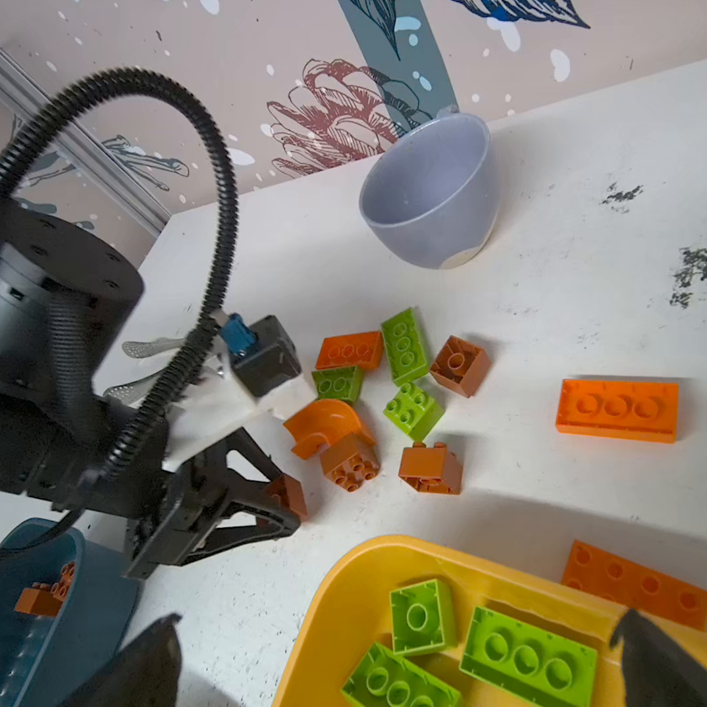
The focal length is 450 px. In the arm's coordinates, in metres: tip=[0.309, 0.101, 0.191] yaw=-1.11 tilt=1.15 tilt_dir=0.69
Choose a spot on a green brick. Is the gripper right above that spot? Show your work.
Green brick: pixel (524, 659)
Spot straight below the gripper: (558, 687)
Error right in the image ≈ -0.014 m
Error up in the image ≈ 0.012 m
Image right, in the arm's axes = (cos(yaw), sin(yaw)) = (cos(-1.11), sin(-1.11)) = (0.445, -0.896)
Image up, in the arm's axes = (-sin(yaw), cos(yaw)) = (0.896, 0.445)
Move = error right × image right + error up × image up = -0.014 × (0.445, -0.896) + 0.012 × (0.896, 0.445) = (0.005, 0.018) m
Goal = tip + move = (0.309, 0.101) + (0.005, 0.018) = (0.314, 0.119) m
Distance to move = √(0.005² + 0.018²) = 0.019 m
Lined up (within 0.02 m)? 0.019 < 0.02, so yes
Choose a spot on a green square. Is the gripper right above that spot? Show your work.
Green square: pixel (423, 624)
Spot straight below the gripper: (558, 687)
Error right in the image ≈ -0.064 m
Error up in the image ≈ 0.029 m
Image right, in the arm's axes = (cos(yaw), sin(yaw)) = (cos(-1.11), sin(-1.11)) = (0.445, -0.896)
Image up, in the arm's axes = (-sin(yaw), cos(yaw)) = (0.896, 0.445)
Move = error right × image right + error up × image up = -0.064 × (0.445, -0.896) + 0.029 × (0.896, 0.445) = (-0.002, 0.070) m
Goal = tip + move = (0.309, 0.101) + (-0.002, 0.070) = (0.307, 0.171) m
Distance to move = √((-0.002)² + 0.070²) = 0.070 m
Lined up (within 0.02 m)? 0.070 ≥ 0.02, so no
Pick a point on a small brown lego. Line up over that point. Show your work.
Small brown lego: pixel (432, 470)
Spot straight below the gripper: (558, 687)
Error right in the image ≈ -0.050 m
Error up in the image ≈ 0.109 m
Image right, in the arm's axes = (cos(yaw), sin(yaw)) = (cos(-1.11), sin(-1.11)) = (0.445, -0.896)
Image up, in the arm's axes = (-sin(yaw), cos(yaw)) = (0.896, 0.445)
Move = error right × image right + error up × image up = -0.050 × (0.445, -0.896) + 0.109 × (0.896, 0.445) = (0.075, 0.093) m
Goal = tip + move = (0.309, 0.101) + (0.075, 0.093) = (0.384, 0.194) m
Distance to move = √(0.075² + 0.093²) = 0.119 m
Already lined up (within 0.02 m)? 0.119 ≥ 0.02, so no
